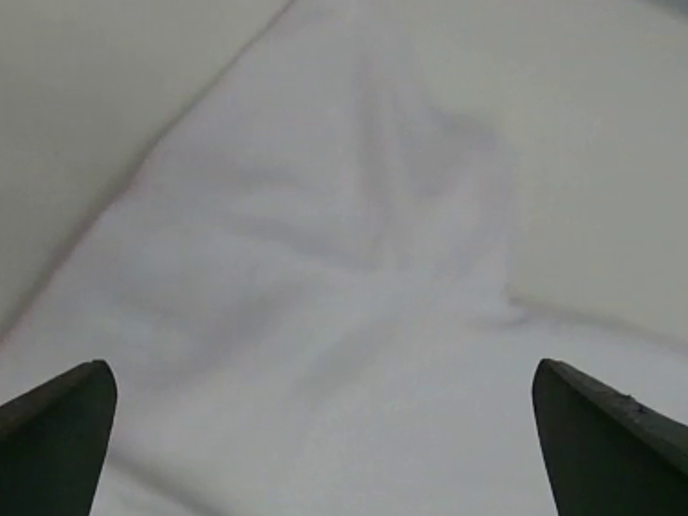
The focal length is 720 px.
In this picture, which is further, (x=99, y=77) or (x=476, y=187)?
(x=476, y=187)

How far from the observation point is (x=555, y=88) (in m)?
0.375

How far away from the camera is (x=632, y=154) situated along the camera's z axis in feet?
1.270

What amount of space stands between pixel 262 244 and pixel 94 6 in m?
0.126

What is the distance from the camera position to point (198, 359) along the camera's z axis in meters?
0.314

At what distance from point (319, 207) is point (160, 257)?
0.076m

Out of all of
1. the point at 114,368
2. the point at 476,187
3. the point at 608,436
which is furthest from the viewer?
the point at 476,187

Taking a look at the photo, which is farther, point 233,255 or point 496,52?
point 496,52

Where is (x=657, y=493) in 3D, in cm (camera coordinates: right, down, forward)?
(4.1, 3.1, 9.4)

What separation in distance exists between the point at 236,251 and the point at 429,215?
0.313 feet

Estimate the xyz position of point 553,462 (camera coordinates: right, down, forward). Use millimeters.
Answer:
(40, 40, 139)

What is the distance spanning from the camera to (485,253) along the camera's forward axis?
358 mm

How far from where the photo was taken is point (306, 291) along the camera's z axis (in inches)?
12.99

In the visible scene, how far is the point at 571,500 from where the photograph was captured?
12.7 cm

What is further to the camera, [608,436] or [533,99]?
[533,99]

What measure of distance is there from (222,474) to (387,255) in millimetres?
127

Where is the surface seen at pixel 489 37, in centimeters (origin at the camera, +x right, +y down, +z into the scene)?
(7.1, -11.0, 36.6)

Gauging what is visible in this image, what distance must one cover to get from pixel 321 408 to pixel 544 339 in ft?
0.399

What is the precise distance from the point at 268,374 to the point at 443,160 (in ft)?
0.440

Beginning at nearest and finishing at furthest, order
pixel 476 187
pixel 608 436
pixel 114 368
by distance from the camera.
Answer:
1. pixel 608 436
2. pixel 114 368
3. pixel 476 187

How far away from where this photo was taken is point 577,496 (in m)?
0.125

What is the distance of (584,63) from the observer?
15.03 inches

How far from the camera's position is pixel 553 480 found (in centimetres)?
13.8
